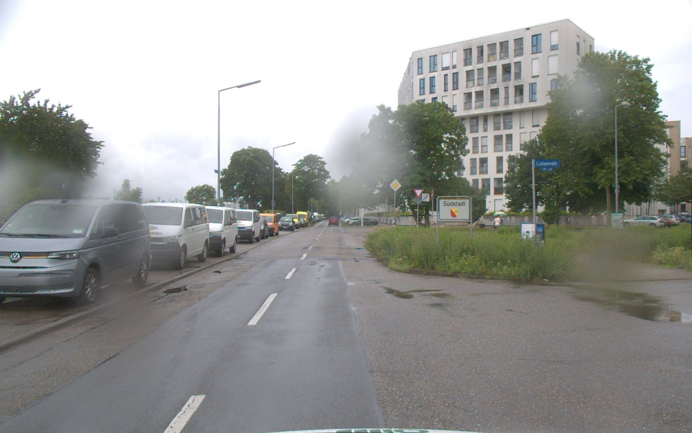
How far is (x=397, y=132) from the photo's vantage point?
5493 centimetres

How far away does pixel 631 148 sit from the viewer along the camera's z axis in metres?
52.8

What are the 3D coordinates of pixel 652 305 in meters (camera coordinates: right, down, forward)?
(5.17, 1.52, 10.01)

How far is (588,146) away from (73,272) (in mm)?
50119

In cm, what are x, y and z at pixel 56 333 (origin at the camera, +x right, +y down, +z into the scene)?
(-422, 164, 831)

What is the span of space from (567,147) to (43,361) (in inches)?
2151

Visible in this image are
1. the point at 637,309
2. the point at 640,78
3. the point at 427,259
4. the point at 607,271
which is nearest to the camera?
the point at 637,309

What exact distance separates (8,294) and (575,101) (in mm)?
51318

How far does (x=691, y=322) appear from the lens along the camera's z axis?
27.5 feet

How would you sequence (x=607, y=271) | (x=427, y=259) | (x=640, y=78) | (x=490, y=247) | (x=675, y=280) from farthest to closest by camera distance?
1. (x=640, y=78)
2. (x=427, y=259)
3. (x=490, y=247)
4. (x=607, y=271)
5. (x=675, y=280)

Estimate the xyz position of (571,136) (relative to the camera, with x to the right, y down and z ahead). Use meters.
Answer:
(20.48, -6.77, 54.25)

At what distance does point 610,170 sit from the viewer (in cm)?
5163

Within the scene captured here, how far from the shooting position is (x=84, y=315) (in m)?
9.80

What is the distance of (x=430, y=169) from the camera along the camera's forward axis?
56.2 m

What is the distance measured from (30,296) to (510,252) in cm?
1103

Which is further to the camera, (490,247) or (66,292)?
(490,247)

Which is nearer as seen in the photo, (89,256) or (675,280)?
(89,256)

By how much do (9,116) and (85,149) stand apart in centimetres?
681

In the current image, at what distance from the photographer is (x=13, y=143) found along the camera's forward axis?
51214 millimetres

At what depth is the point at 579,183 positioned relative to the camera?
2165 inches

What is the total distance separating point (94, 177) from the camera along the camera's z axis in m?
60.8

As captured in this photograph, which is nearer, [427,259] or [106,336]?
[106,336]

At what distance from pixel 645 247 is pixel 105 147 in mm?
53168
